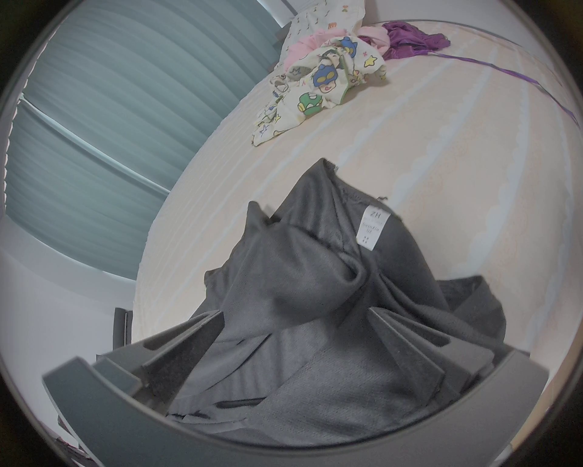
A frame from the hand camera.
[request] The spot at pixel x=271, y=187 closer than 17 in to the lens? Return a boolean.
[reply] true
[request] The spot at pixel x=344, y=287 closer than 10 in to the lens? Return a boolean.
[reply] true
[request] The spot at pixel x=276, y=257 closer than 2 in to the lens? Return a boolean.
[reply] false
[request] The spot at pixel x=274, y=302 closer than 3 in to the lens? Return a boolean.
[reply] false
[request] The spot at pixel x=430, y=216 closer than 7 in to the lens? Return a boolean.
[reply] true
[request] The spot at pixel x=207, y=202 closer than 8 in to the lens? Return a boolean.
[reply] false
